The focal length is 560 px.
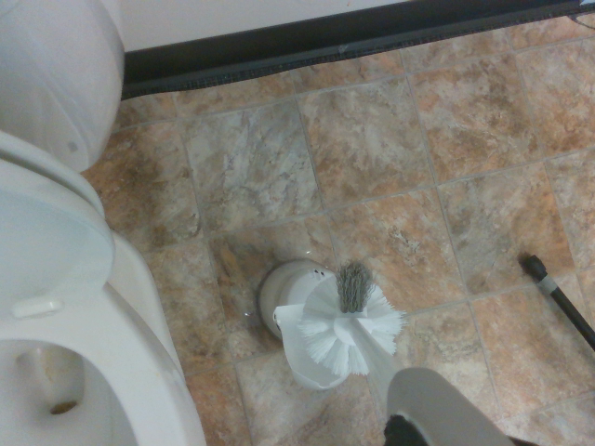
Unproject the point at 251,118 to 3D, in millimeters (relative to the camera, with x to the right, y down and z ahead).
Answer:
(-80, -165, 951)

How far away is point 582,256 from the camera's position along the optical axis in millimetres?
986

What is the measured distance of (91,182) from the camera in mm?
903

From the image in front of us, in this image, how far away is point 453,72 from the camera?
3.331 feet

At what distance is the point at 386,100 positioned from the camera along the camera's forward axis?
3.245ft

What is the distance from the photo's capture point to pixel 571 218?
3.265ft

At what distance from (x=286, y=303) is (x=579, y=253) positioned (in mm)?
562

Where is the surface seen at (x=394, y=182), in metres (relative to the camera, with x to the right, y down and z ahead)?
(0.164, -0.058, 0.964)

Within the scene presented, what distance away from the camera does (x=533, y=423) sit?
0.926m

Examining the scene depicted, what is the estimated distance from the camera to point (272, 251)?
0.918m

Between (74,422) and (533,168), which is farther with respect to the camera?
(533,168)

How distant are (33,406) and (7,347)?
4.37 inches

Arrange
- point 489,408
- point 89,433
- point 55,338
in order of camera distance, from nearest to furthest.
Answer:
1. point 55,338
2. point 89,433
3. point 489,408

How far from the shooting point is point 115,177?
0.905 m

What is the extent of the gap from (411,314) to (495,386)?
17.9cm

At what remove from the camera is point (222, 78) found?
0.957 metres

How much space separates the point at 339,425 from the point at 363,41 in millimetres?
651

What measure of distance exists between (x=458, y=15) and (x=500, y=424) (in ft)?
2.328

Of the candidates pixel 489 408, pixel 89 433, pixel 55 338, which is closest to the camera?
pixel 55 338

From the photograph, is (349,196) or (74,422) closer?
(74,422)

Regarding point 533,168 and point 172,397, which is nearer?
point 172,397

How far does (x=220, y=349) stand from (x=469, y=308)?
413 millimetres

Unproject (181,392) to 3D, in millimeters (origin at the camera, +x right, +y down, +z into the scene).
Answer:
(-110, 166, 533)
